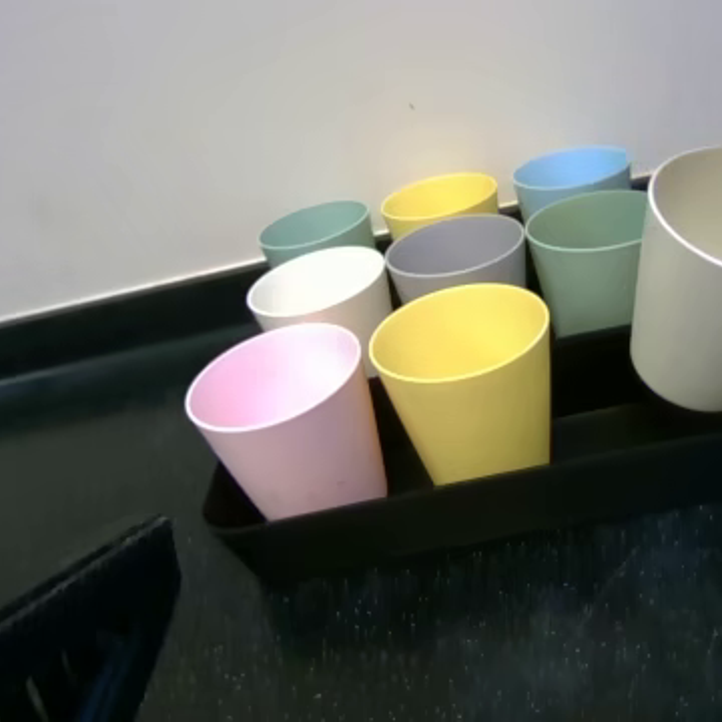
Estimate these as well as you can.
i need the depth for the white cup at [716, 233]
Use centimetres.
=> Depth: 24.0 centimetres.
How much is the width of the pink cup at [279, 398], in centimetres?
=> 6.5 centimetres
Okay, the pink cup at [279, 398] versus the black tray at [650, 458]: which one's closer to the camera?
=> That would be the black tray.
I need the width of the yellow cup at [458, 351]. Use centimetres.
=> Roughly 6.3 centimetres.
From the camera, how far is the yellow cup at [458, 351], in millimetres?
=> Approximately 308 millimetres.
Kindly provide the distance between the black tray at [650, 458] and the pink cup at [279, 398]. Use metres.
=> Roughly 0.167 metres.
